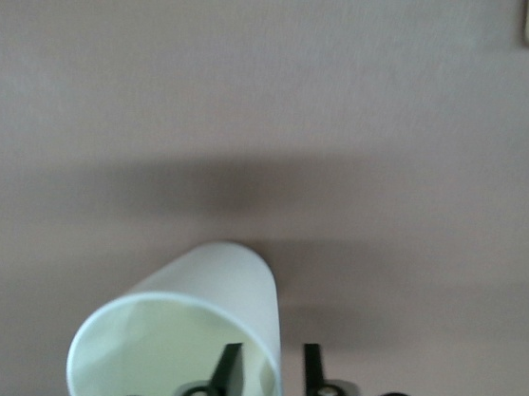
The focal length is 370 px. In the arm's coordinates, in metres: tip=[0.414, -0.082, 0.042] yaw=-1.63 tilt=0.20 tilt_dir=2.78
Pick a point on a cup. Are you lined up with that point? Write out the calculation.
Cup: at (204, 295)
Going straight down, the gripper lands at: (272, 363)
Gap right in the picture ≈ -0.020 m
Gap up in the picture ≈ 0.046 m
Picture right, in the arm's axes = (cos(yaw), sin(yaw)) = (cos(-1.63), sin(-1.63)) = (-0.059, -0.998)
Picture up, in the arm's axes = (-sin(yaw), cos(yaw)) = (0.998, -0.059)
Move = gap right * picture right + gap up * picture up = -0.020 * (-0.059, -0.998) + 0.046 * (0.998, -0.059) = (0.047, 0.017) m
Target = tip + move = (0.414, -0.082) + (0.047, 0.017) = (0.461, -0.065) m
Distance to move = sqrt(0.047^2 + 0.017^2) = 0.050 m
Lined up (within 0.02 m)? 0.050 >= 0.02, so no
